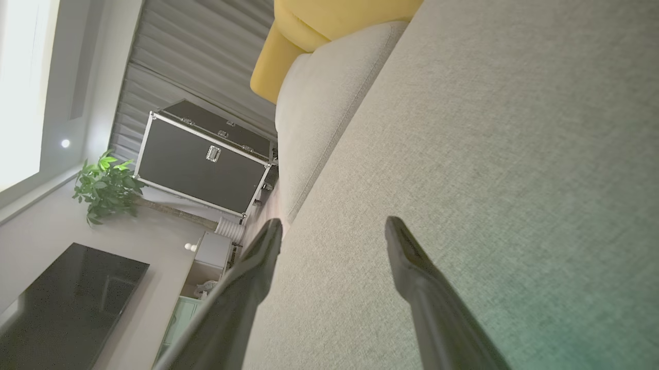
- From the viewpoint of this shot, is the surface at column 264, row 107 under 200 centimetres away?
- Nope.
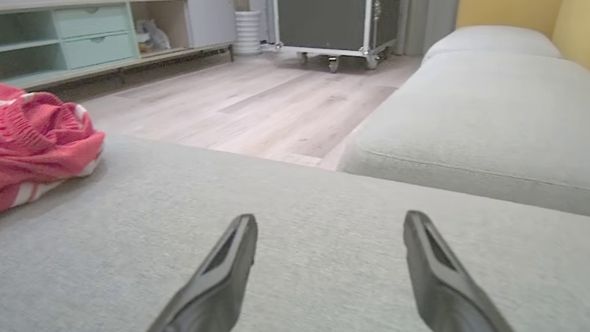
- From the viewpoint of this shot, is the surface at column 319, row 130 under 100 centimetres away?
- Nope.
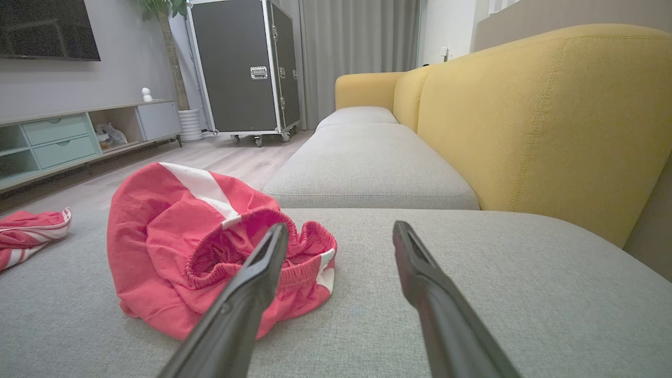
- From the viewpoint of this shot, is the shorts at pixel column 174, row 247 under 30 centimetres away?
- Yep.
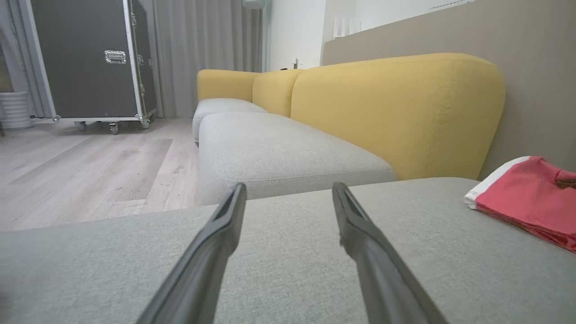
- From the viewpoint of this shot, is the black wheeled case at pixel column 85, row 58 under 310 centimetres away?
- Yep.
